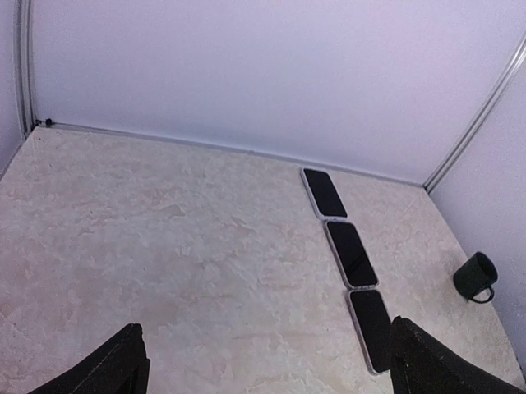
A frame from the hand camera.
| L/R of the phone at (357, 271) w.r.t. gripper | right |
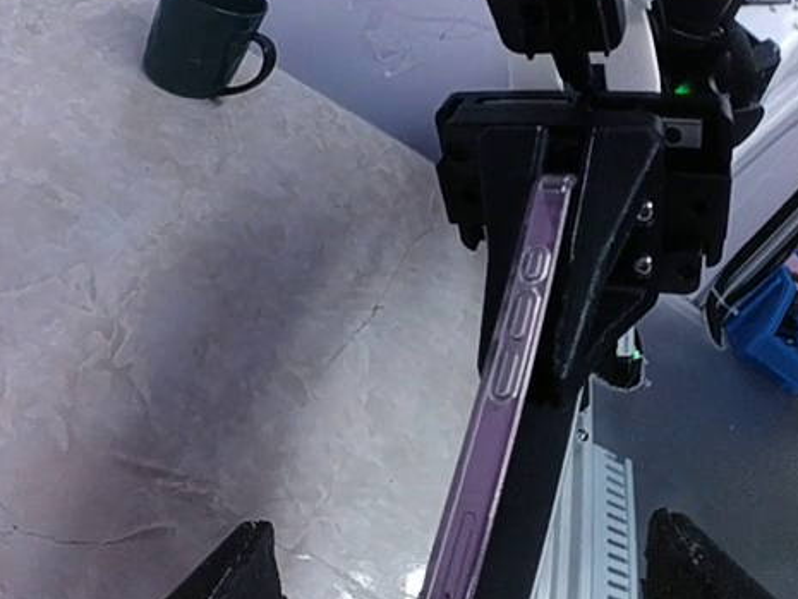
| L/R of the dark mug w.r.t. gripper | left |
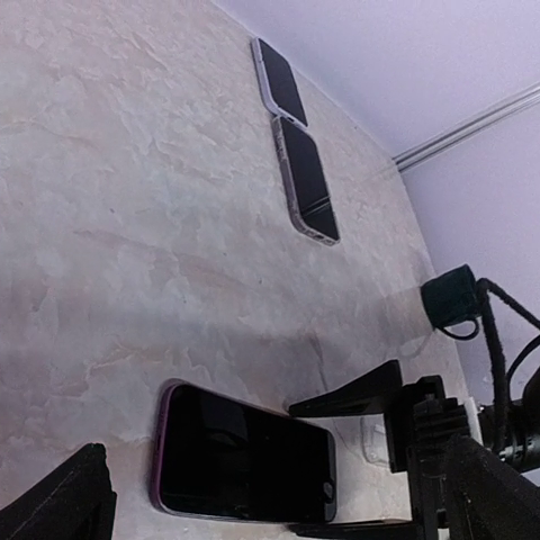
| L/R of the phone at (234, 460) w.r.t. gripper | left |
